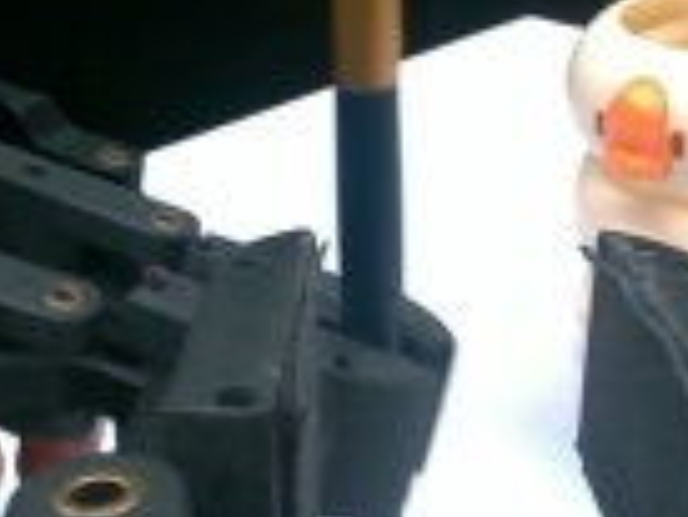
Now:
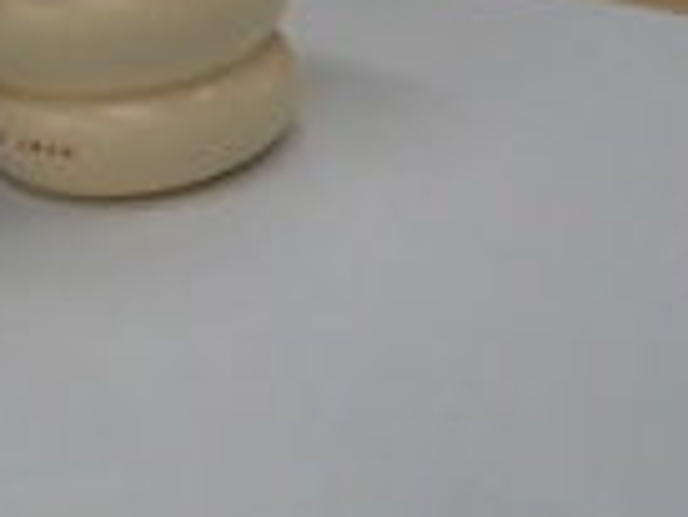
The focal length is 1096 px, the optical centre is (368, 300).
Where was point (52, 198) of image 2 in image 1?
hidden
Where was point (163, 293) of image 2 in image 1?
out of view
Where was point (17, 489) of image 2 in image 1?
out of view
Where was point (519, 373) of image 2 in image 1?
out of view
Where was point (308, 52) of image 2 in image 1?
out of view
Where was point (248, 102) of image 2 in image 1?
out of view
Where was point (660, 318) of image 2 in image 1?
out of view
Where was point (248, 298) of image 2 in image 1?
out of view
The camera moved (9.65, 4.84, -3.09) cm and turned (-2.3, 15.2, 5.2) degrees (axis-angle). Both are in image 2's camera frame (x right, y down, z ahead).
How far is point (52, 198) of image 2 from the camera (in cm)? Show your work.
In image 1: hidden, so can't triangulate
Depth ≈ 32.4 cm
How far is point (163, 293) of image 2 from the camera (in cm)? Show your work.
In image 1: out of view, so can't triangulate
Depth ≈ 27.8 cm
